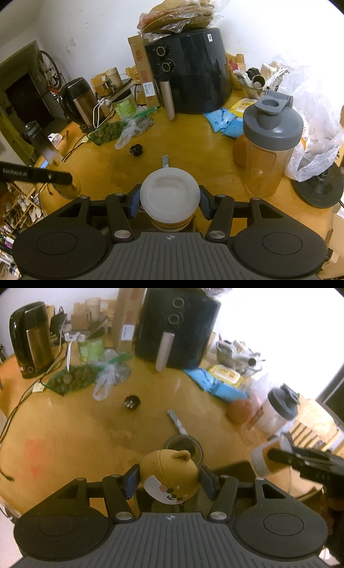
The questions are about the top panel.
The image puts the knob at (136, 150) at a depth of 472 millimeters.
In the real scene, the bar at (164, 161) and the grey-lidded shaker bottle at (268, 141) are separated by 286 millimeters, point to point.
Along the camera's viewing axis, the white-lidded jar at (168, 194) is 124 millimeters out.
Of the grey-lidded shaker bottle at (268, 141) and the point at (144, 168), the more remote from the camera is the point at (144, 168).
Looking through the camera, the bar at (164, 161) is about 419 millimeters away.
The straight-line distance between the point at (85, 53) and the black air fryer at (193, 71) is 1429 millimeters.
Between the black air fryer at (193, 71) and the point at (115, 249), the one that lies farther from the camera is the black air fryer at (193, 71).
Measured in 3D, the distance from the point at (173, 153) to the white-lidded jar at (168, 194) is 327 millimeters.
